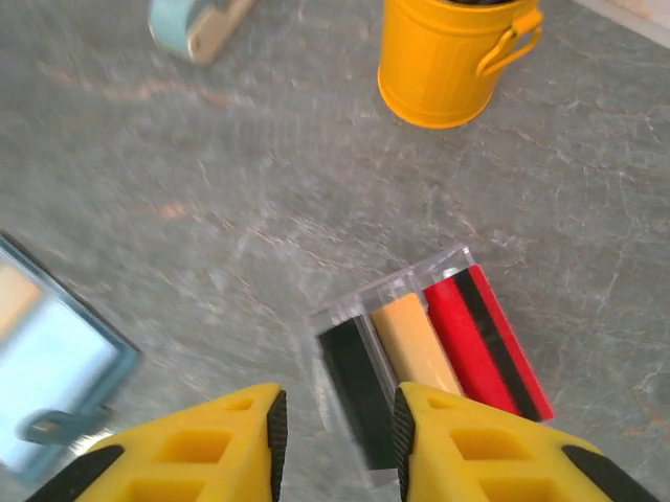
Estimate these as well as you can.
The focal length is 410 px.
(1) Rotate the picture 90 degrees clockwise. Does the red card located at (482, 340) end up below or above the black card located at (356, 392)?
Solution: below
(2) To push the holder located at (52, 366) off the nearer of the photo's left and right edges, which side of it do I poke, left or right?
Solution: right
(3) In a mirror-image copy of this photo, is the red card located at (482, 340) to the right or left of the black card located at (356, 392)?
Solution: left
